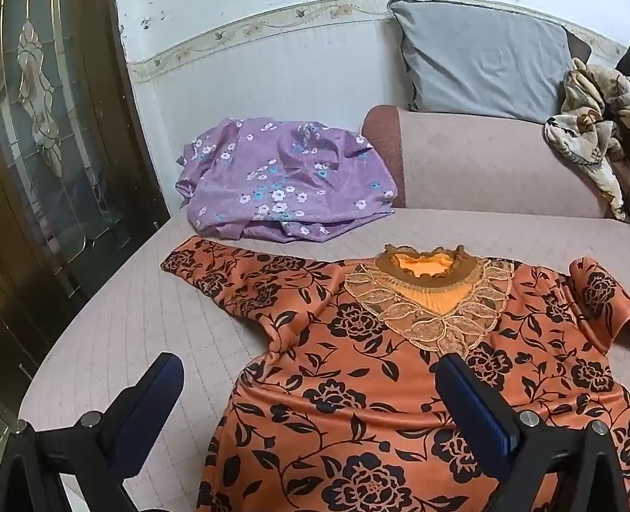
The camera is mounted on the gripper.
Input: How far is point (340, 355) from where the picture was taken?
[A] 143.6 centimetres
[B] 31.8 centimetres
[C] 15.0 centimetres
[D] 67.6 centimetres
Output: [B] 31.8 centimetres
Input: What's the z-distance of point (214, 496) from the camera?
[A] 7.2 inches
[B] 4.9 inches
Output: [A] 7.2 inches
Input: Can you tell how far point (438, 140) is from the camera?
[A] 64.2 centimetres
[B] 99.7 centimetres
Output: [A] 64.2 centimetres
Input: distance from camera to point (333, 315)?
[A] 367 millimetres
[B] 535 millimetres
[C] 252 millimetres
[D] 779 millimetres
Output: [A] 367 millimetres
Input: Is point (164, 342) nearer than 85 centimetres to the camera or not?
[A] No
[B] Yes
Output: [B] Yes
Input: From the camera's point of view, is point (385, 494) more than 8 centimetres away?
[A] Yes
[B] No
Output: [A] Yes
